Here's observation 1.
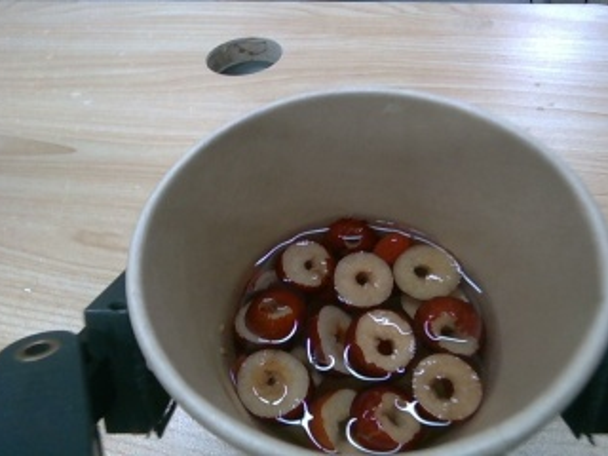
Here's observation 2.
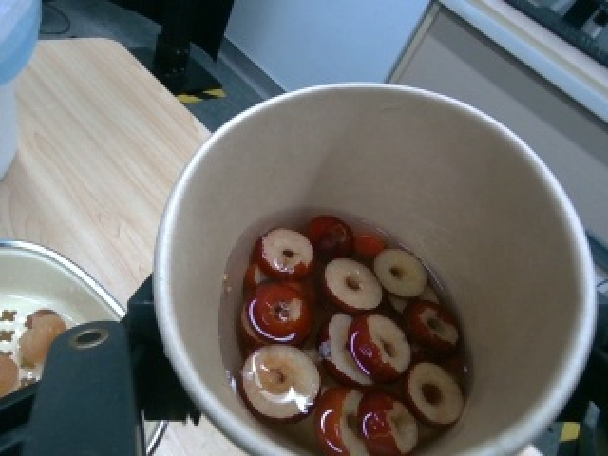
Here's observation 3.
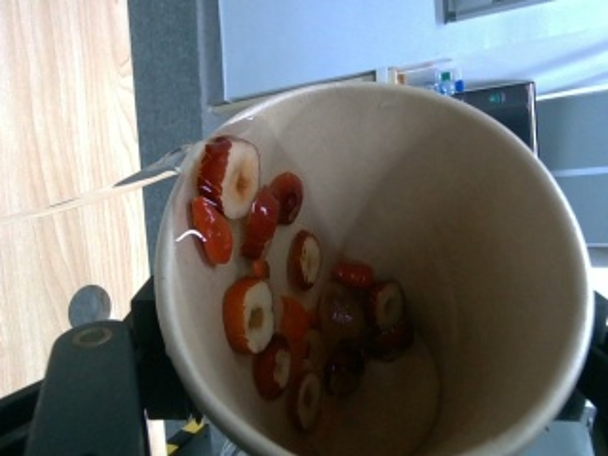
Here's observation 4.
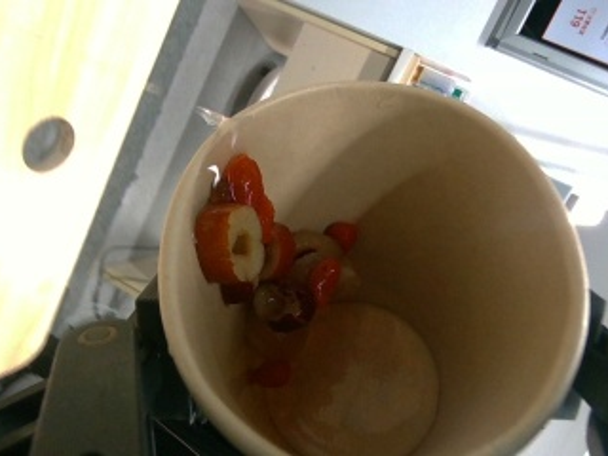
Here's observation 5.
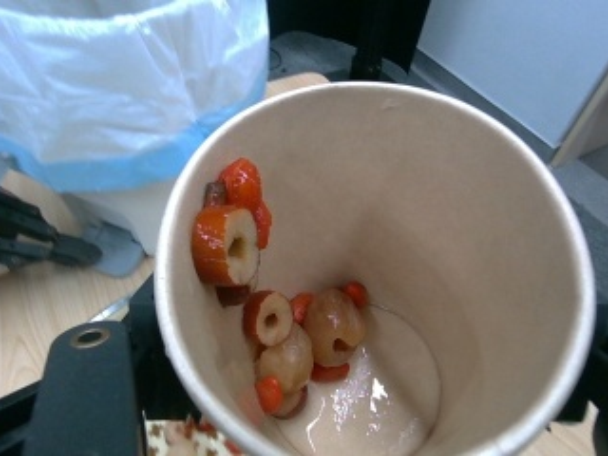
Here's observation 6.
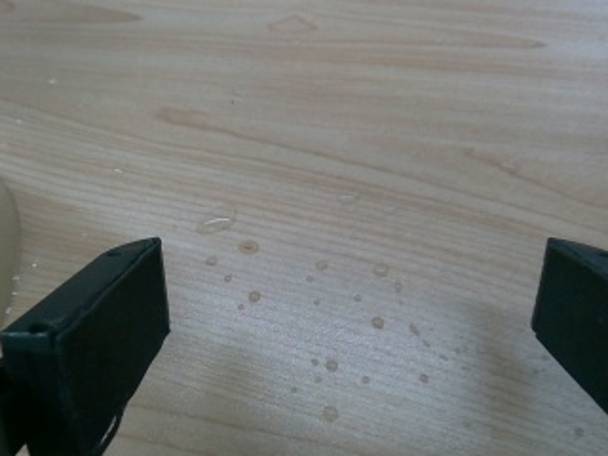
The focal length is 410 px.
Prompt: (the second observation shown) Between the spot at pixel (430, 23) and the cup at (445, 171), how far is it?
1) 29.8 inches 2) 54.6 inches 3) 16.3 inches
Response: 2)

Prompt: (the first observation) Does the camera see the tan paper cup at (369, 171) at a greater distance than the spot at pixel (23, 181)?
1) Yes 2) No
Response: 2)

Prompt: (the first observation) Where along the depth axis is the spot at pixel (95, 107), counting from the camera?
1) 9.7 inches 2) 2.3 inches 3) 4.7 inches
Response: 1)

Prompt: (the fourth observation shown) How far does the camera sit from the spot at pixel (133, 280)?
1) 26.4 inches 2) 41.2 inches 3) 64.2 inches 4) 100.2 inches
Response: 3)

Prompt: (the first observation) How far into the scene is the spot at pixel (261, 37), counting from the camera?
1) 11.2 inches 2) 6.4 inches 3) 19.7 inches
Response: 1)

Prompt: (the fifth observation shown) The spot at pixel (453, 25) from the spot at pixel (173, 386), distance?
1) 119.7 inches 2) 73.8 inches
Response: 2)

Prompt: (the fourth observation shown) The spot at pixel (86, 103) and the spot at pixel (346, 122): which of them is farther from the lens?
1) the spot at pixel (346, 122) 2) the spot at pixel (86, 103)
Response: 2)

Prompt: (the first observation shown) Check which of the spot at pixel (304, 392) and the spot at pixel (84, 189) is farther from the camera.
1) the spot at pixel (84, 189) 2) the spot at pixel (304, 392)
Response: 1)

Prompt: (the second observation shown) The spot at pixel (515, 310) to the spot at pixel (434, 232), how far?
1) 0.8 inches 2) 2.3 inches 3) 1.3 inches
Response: 3)

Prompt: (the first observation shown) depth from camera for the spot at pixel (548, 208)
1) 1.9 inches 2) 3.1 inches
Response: 2)

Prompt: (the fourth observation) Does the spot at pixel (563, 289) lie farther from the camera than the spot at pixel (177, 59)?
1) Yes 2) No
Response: 2)

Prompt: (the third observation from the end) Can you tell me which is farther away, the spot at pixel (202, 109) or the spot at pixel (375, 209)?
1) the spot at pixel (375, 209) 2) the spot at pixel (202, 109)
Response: 2)

